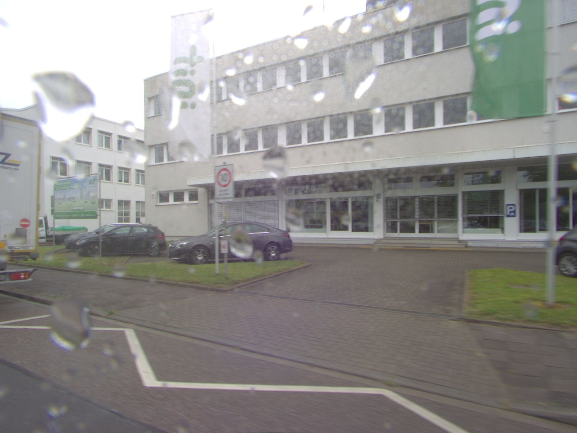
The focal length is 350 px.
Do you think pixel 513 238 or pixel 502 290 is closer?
pixel 502 290

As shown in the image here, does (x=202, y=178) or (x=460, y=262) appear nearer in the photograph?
(x=460, y=262)

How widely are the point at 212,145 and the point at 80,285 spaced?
4727 millimetres

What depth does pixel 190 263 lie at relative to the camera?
1302 cm

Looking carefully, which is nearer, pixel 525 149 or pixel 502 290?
pixel 502 290

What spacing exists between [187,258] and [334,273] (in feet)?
16.8

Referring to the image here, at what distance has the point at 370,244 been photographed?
776 inches

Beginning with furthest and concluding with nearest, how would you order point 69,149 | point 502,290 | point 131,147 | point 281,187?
point 131,147 > point 69,149 > point 281,187 > point 502,290

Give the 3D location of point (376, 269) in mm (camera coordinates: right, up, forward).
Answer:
(2684, -1566, 11019)

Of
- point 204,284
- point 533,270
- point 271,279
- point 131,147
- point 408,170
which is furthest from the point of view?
point 131,147

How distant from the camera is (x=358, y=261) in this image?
13.0m

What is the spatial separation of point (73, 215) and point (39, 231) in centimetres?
644

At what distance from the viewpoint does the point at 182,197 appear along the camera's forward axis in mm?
27149

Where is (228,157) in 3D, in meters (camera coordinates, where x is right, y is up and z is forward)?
(-4.08, 3.82, 23.96)

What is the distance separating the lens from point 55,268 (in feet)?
37.5

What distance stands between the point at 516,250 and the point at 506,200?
8.05 feet

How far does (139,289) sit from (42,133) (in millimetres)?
3969

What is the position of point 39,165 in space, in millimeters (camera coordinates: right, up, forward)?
(-5557, 1088, 7630)

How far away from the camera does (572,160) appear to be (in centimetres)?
1540

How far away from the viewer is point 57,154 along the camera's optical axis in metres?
34.2

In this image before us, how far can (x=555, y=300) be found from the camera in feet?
19.4

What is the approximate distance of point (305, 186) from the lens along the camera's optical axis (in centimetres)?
2502

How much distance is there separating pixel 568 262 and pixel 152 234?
15.4m
